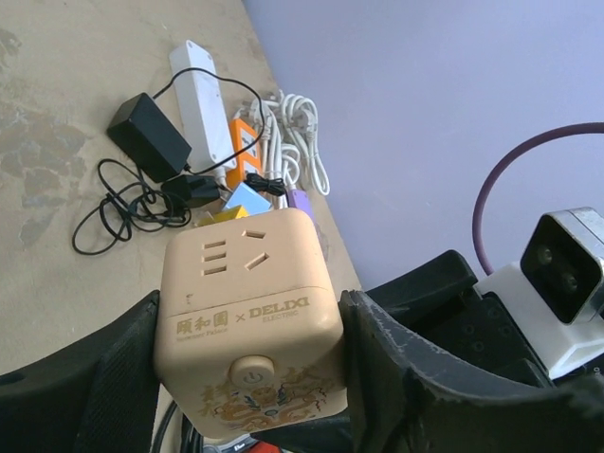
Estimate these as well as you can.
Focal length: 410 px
Compared with the black adapter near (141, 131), the beige cube socket is, in distance from the camera, closer.
Relative to the gripper, the white power strip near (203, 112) is on the left.
Which way the beige cube socket moves to reach the black adapter, left or right in the image: left.
The vertical direction in the picture that takes the beige cube socket to the white power strip is up.
Distance to the camera of the beige cube socket, compared with the white power strip: closer.
the on-screen vertical direction for getting the black adapter to the beige cube socket is down
